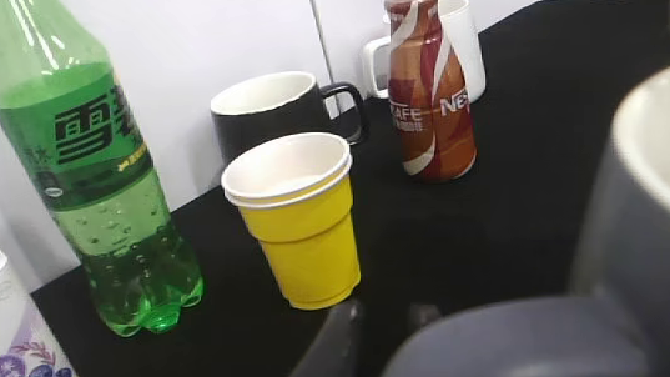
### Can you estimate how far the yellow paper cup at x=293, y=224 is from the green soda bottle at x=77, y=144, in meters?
About 0.111m

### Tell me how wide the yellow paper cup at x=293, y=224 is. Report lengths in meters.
About 0.057m

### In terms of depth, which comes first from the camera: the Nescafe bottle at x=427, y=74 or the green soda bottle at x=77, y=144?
The green soda bottle

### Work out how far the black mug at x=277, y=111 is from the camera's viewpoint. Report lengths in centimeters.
About 42.4cm

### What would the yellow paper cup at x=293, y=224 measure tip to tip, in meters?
About 0.099m

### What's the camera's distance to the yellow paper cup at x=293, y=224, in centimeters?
About 31.4cm

